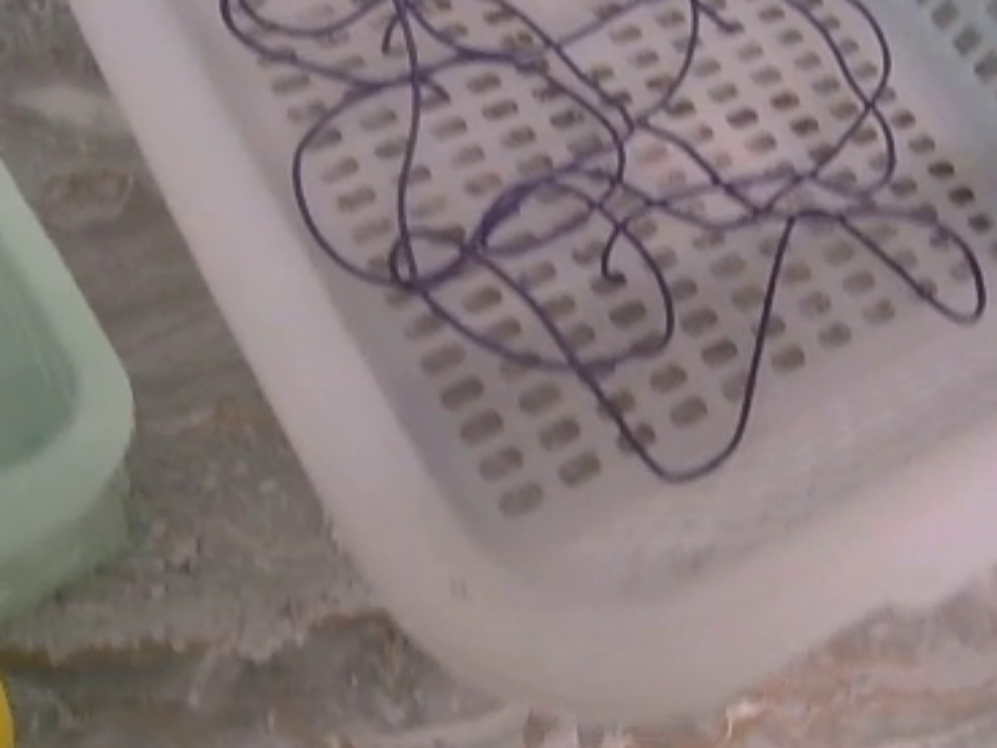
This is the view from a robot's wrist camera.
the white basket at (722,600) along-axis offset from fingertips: 0.04 metres
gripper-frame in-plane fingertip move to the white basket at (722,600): right 0.02 metres, down 0.02 metres
